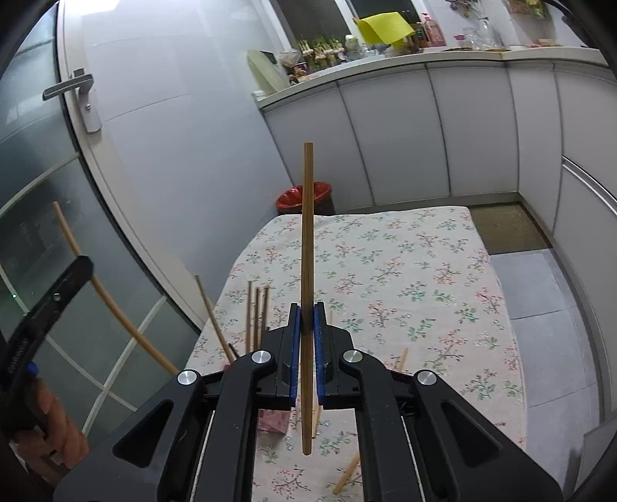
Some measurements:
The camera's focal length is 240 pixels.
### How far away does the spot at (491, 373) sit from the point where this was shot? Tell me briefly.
The estimated depth of the spot at (491, 373) from the camera is 22.0 centimetres.

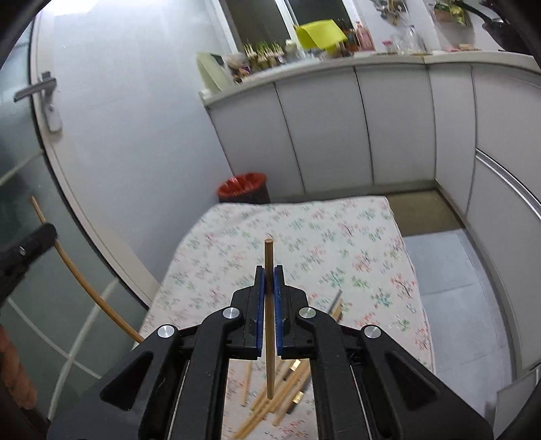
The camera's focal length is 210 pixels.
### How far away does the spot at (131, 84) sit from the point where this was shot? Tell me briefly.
The estimated depth of the spot at (131, 84) from the camera is 53.0 centimetres.

